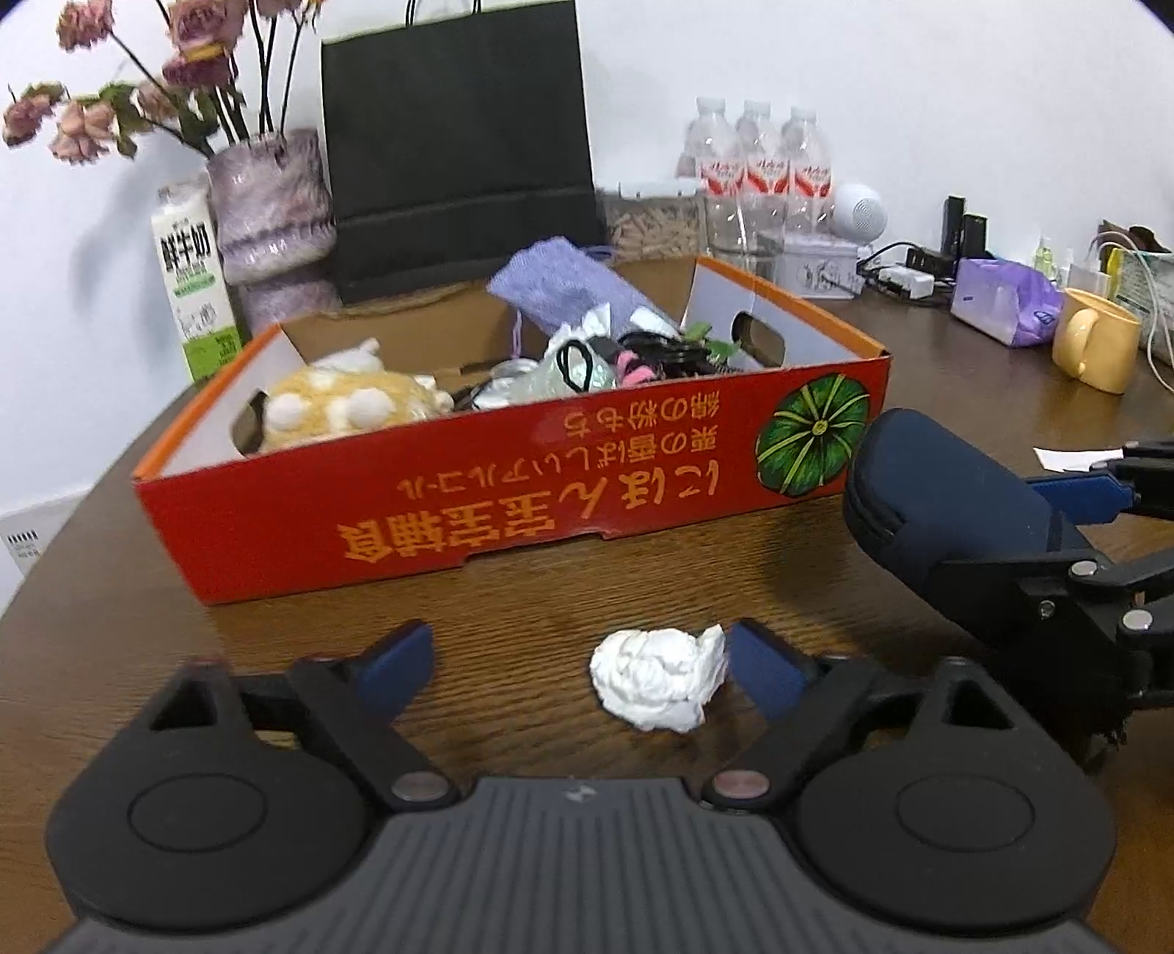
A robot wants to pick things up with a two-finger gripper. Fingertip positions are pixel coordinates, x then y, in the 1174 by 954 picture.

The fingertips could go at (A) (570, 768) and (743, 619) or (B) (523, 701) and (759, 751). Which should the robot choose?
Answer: A

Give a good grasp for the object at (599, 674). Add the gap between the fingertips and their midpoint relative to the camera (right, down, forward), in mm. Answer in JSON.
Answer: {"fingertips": [[639, 784], [672, 611]], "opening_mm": 68, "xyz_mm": [24, 62, 162]}

